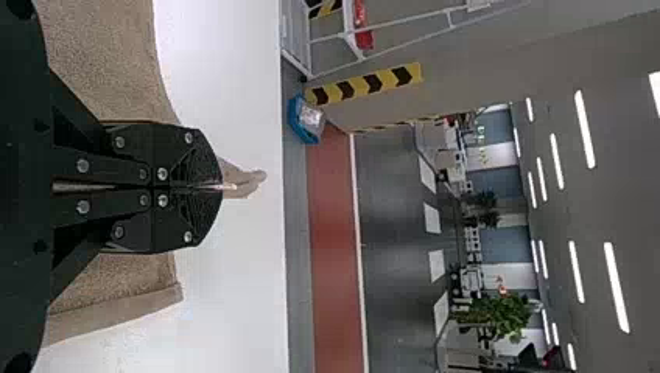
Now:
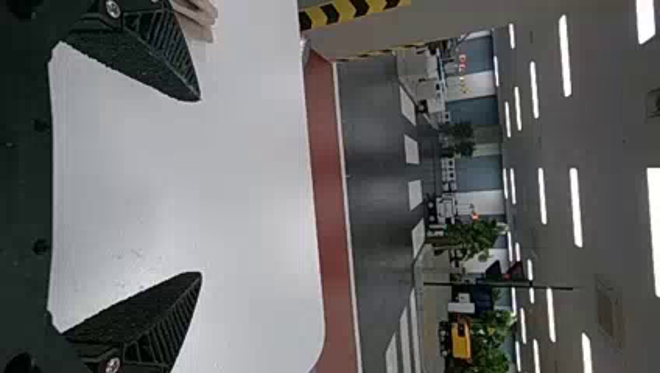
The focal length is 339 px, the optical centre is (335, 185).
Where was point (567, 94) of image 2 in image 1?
[591, 166]
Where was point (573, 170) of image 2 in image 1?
[608, 244]
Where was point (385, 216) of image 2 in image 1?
[403, 288]
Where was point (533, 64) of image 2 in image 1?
[553, 136]
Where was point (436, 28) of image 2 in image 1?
[448, 103]
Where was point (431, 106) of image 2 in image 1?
[452, 175]
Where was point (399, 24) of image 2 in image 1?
[412, 99]
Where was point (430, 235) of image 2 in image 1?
[454, 310]
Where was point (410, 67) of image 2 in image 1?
[428, 138]
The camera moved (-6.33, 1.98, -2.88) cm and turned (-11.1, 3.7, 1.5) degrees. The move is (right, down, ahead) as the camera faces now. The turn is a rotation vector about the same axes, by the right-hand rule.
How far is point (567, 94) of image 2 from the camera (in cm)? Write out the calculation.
In image 1: (591, 166)
Lens distortion: small
Corrected for the turn = (591, 166) rotated by (11.1, -3.7, -1.5) degrees = (564, 95)
Parallax in x = 564 - 567 = -3 px, too small to triangulate
Estimated depth ≈ 544.0 cm
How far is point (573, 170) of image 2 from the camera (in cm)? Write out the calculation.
In image 1: (608, 244)
Lens distortion: small
Corrected for the turn = (608, 244) rotated by (11.1, -3.7, -1.5) degrees = (571, 170)
Parallax in x = 571 - 573 = -2 px, too small to triangulate
Estimated depth ≈ 545.3 cm
